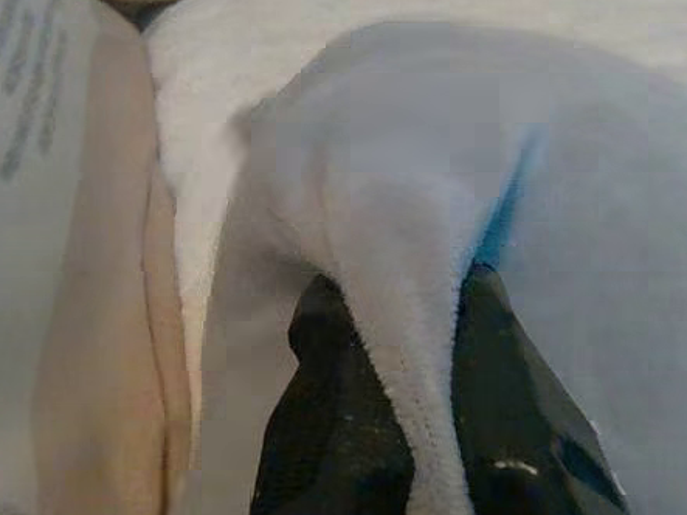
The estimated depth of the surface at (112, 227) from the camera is 52.7 cm.
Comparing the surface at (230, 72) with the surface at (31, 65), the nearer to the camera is the surface at (31, 65).
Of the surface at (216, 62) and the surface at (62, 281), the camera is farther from the surface at (216, 62).
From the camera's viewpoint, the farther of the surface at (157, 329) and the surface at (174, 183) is the surface at (174, 183).
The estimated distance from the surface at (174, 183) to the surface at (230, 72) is 21.0 cm.
